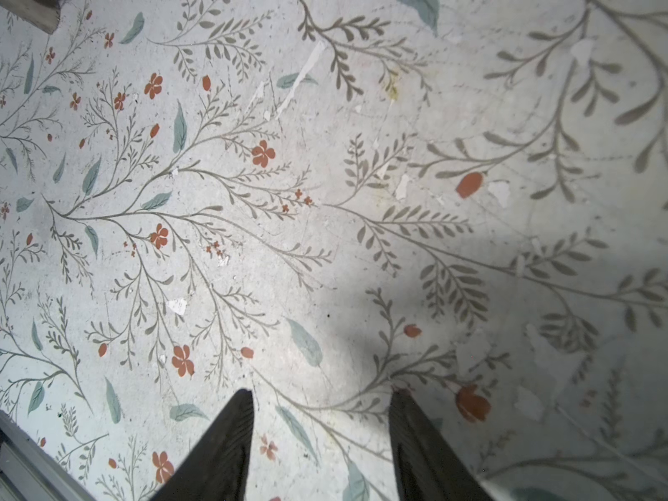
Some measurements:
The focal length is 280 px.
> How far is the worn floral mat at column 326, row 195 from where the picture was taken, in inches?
approximately 5.3 inches
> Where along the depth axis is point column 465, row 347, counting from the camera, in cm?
approximately 11.3 centimetres
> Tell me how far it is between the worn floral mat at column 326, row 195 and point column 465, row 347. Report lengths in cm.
approximately 8.5 centimetres
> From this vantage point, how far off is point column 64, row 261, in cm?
approximately 21.3 centimetres
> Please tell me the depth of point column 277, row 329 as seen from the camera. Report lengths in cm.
approximately 14.3 centimetres
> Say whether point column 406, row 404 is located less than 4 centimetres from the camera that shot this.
no
